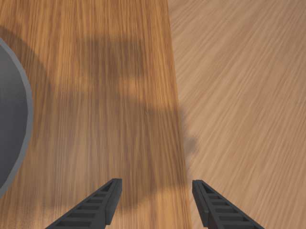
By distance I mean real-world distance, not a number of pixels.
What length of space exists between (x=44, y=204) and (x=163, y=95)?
0.127 m

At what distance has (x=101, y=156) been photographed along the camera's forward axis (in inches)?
5.98

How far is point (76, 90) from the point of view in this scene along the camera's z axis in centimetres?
16.1

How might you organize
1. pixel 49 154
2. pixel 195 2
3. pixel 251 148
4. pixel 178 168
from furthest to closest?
pixel 195 2 > pixel 251 148 > pixel 178 168 > pixel 49 154

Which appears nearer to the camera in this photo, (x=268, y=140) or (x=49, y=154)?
(x=49, y=154)

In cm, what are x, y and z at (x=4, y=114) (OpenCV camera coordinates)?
(-10.0, 0.0, 13.0)

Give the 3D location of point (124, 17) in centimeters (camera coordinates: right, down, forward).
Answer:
(-2.8, -9.8, 19.5)

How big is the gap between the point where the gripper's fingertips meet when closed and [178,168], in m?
0.052

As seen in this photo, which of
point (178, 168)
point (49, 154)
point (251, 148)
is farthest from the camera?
point (251, 148)

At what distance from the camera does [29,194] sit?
0.132 m

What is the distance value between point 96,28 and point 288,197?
0.251 metres

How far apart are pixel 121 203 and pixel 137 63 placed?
0.402 ft

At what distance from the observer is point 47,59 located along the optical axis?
0.527 feet

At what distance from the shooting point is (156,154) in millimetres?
165

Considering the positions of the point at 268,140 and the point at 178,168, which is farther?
the point at 268,140

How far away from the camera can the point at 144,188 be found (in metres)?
0.155

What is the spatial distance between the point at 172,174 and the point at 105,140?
0.064 meters

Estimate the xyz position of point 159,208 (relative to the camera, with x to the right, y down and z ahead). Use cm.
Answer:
(0.5, 7.5, 15.4)

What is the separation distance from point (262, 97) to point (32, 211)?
241mm

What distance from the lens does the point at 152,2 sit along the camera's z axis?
21.1 centimetres

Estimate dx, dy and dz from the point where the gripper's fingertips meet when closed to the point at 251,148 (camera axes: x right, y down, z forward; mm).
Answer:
(98, -9, 76)

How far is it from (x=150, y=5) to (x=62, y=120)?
15.3 cm

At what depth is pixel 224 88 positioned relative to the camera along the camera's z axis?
20.7cm

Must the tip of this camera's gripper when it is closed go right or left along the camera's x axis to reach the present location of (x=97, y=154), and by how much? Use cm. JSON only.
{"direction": "left", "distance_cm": 4.6}

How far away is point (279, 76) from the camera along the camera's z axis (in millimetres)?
237
